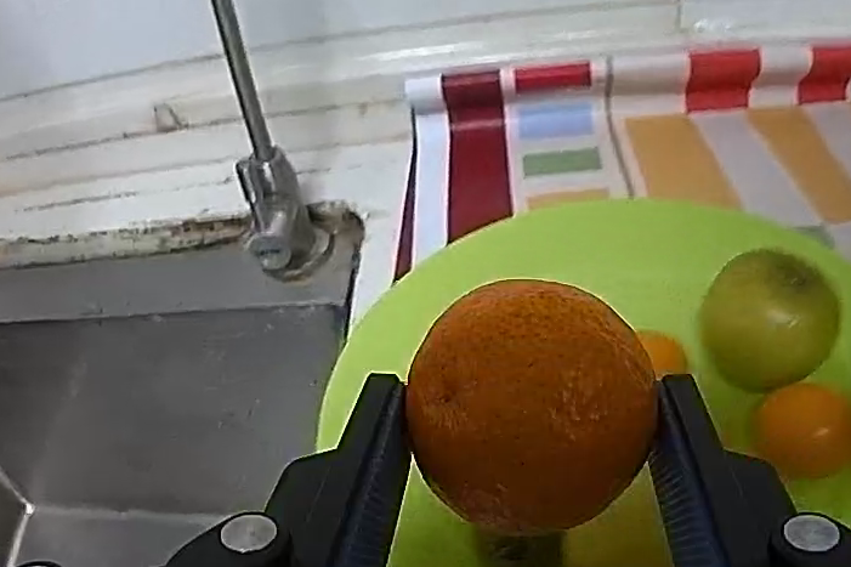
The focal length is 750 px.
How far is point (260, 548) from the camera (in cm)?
7.3
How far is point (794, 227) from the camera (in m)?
0.334
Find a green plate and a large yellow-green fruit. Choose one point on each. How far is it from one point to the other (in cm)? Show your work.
Green plate: at (647, 258), depth ~ 30.9 cm
Large yellow-green fruit: at (769, 318), depth ~ 23.4 cm
Offset in the image plane ~ 3.3 cm
Depth offset = 30.9 - 23.4 = 7.5 cm
Straight-line distance = sqrt(offset in the image plane**2 + depth offset**2) = sqrt(3.3**2 + 7.5**2) = 8.2 cm
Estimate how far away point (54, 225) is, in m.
0.392
